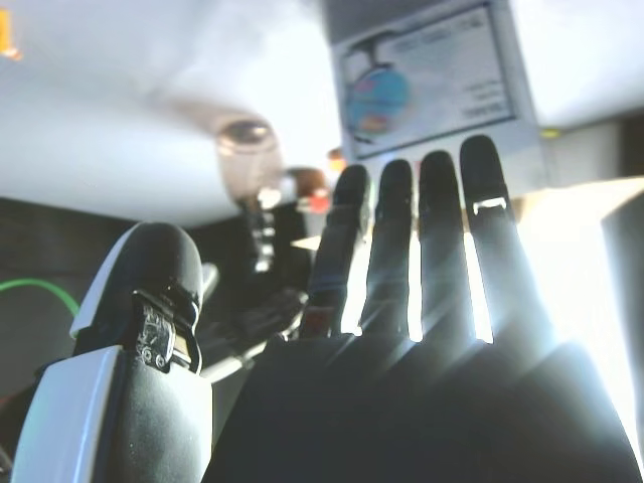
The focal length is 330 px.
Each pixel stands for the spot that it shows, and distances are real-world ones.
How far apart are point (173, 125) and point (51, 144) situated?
19.1cm

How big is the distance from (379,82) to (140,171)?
475 millimetres

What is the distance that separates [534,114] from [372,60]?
12.9 cm

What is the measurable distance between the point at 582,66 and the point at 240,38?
1.058 ft

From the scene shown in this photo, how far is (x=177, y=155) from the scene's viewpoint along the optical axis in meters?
0.495

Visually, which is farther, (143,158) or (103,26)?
(143,158)

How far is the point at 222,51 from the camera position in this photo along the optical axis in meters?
0.287

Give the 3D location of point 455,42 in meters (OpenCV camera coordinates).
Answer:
(0.081, -0.148, 0.231)

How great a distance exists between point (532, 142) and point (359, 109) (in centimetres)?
12.9

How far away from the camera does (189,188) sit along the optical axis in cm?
65.1

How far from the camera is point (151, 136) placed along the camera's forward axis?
1.434 feet

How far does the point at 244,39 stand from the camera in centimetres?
27.3

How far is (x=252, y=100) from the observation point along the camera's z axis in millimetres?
360

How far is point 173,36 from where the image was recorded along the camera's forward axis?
10.50 inches

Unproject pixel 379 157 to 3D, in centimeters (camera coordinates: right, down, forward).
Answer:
(3.0, -7.1, 25.0)

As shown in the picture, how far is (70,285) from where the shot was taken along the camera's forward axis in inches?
28.75

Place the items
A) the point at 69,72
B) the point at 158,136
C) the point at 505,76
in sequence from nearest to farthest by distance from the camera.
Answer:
the point at 505,76, the point at 69,72, the point at 158,136

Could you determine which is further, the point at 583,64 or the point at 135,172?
the point at 135,172

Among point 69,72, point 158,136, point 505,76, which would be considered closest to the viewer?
point 505,76

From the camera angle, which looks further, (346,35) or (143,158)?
(143,158)

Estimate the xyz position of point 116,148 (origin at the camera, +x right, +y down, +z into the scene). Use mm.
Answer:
(-323, -147, 466)

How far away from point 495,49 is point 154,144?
0.438 meters

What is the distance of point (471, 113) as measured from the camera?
22.1 cm
